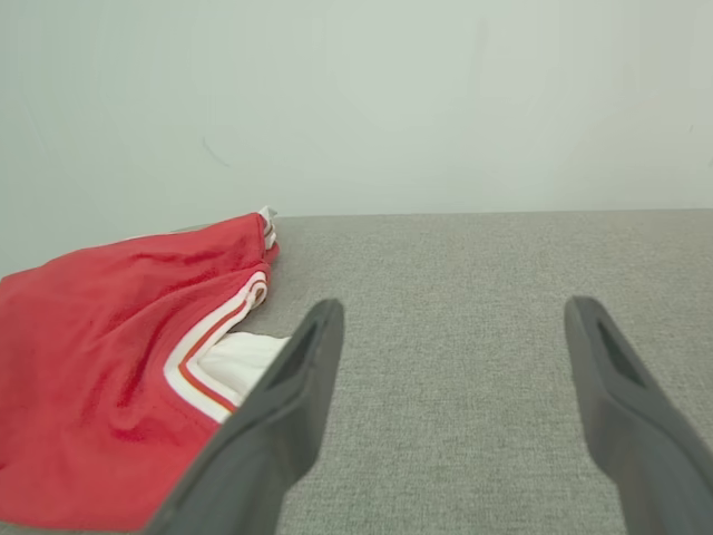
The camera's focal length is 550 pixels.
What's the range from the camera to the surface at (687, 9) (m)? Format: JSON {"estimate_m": 0.526}
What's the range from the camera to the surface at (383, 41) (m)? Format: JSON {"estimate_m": 0.605}
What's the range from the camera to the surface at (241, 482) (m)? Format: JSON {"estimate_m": 0.072}
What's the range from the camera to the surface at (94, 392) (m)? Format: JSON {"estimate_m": 0.280}
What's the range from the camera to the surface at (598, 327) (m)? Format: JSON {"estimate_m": 0.098}
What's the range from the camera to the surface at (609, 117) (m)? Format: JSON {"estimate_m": 0.585}
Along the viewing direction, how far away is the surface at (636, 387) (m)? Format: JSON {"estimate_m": 0.083}
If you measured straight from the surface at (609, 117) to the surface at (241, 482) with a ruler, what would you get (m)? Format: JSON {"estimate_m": 0.627}
